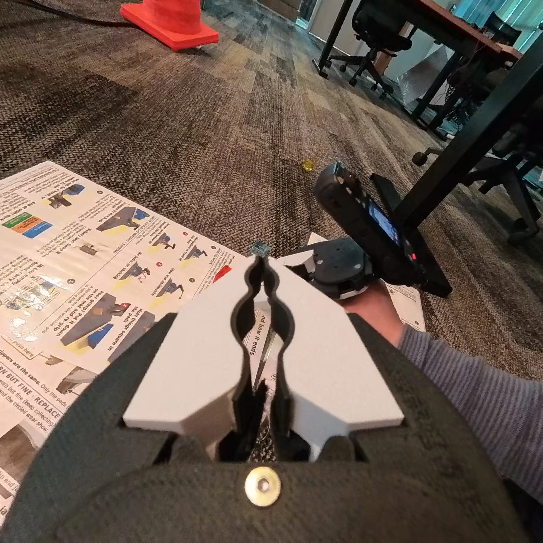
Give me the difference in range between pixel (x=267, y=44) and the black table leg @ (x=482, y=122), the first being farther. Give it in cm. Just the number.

174.1

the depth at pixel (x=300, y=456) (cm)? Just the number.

29.4

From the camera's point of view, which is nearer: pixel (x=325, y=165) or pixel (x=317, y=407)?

pixel (x=317, y=407)

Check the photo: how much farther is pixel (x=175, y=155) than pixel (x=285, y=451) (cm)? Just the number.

35.7

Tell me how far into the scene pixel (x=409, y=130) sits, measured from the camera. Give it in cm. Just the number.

232.4

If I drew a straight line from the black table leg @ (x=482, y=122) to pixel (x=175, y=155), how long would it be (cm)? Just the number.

69.9

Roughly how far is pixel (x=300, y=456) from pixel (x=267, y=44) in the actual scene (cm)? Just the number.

292.3

